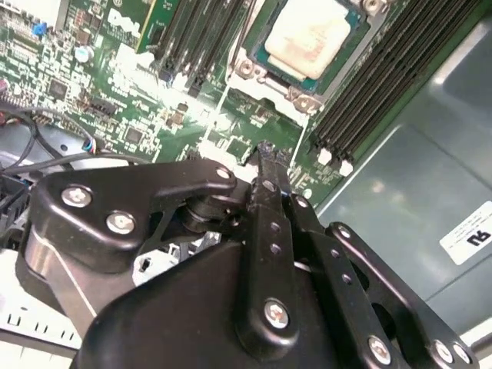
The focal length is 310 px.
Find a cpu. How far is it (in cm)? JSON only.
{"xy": [307, 34], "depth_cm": 18.7}
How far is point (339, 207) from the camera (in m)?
0.24
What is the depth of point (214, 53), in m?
0.20
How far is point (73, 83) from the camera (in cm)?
20.9
